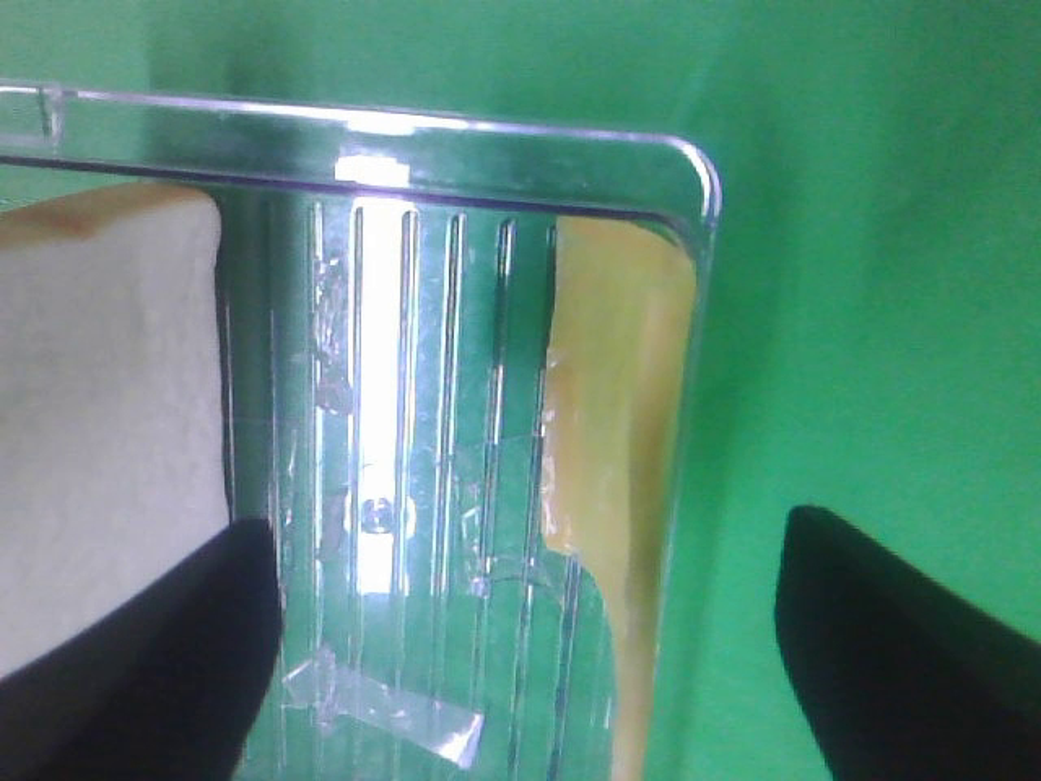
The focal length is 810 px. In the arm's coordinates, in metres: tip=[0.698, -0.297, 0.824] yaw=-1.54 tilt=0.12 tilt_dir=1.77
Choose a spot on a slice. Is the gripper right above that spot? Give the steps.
Slice: pixel (623, 308)
Spot straight below the gripper: (550, 381)
Gap right in the image ≈ 0.016 m
Gap up in the image ≈ 0.023 m
Image right, in the arm's axes = (cos(yaw), sin(yaw)) = (cos(-1.54), sin(-1.54)) = (0.031, -1.000)
Image up, in the arm's axes = (-sin(yaw), cos(yaw)) = (1.000, 0.031)
Move = gap right × image right + gap up × image up = 0.016 × (0.031, -1.000) + 0.023 × (1.000, 0.031) = (0.023, -0.015) m
Goal = tip + move = (0.698, -0.297) + (0.023, -0.015) = (0.721, -0.312) m
Length of the move = √(0.023² + (-0.015)²) = 0.027 m
Lined up (within 0.02 m)? 0.027 ≥ 0.02, so no
